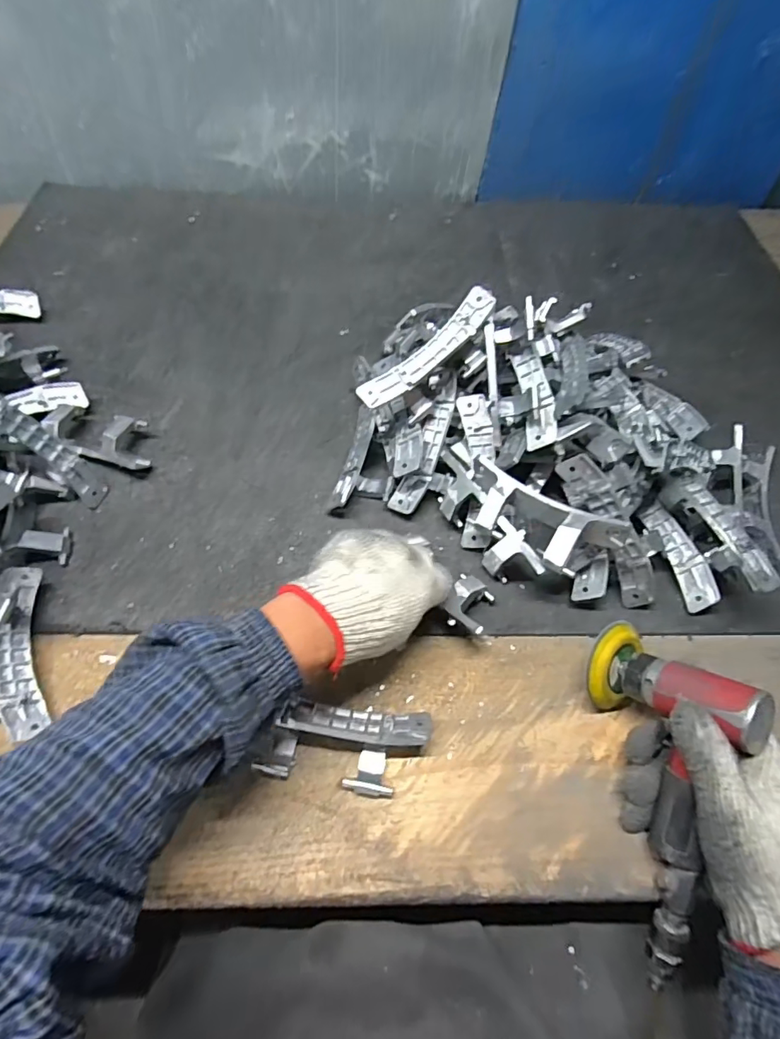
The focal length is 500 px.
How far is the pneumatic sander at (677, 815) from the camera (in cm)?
35.7
